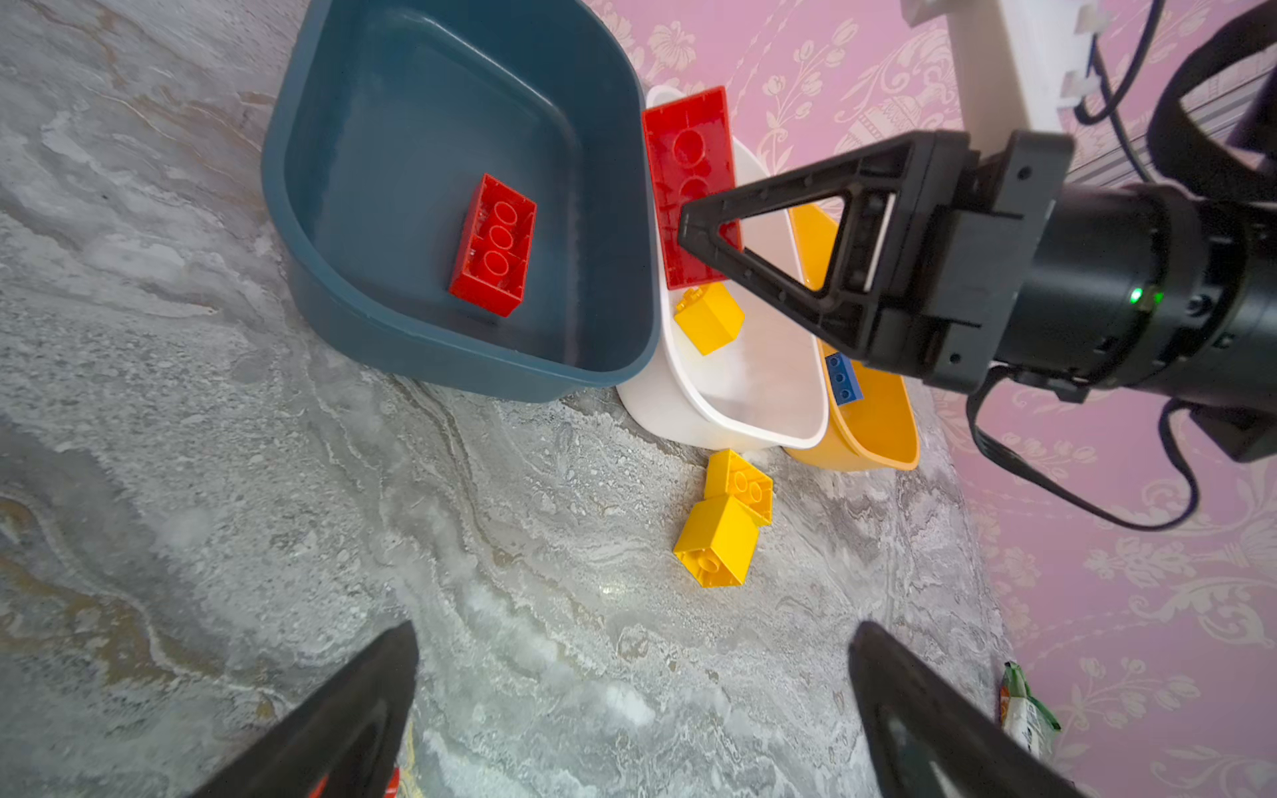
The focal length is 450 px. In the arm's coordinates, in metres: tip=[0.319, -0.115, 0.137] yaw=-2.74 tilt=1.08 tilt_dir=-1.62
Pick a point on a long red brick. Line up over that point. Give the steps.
Long red brick: at (687, 158)
Spot straight below the gripper: (432, 638)
Gap right in the picture ≈ 0.027 m
Gap up in the picture ≈ 0.157 m
Picture right, in the arm's axes = (cos(yaw), sin(yaw)) = (cos(-2.74), sin(-2.74)) = (-0.920, -0.391)
Picture up, in the arm's axes = (-sin(yaw), cos(yaw)) = (0.391, -0.920)
Move = gap right × picture right + gap up × picture up = 0.027 × (-0.920, -0.391) + 0.157 × (0.391, -0.920) = (0.037, -0.155) m
Target = tip + move = (0.319, -0.115) + (0.037, -0.155) = (0.356, -0.270) m
Distance to move = √(0.037² + (-0.155)²) = 0.159 m
Lined up before moving (within 0.02 m)? 0.159 ≥ 0.02, so no
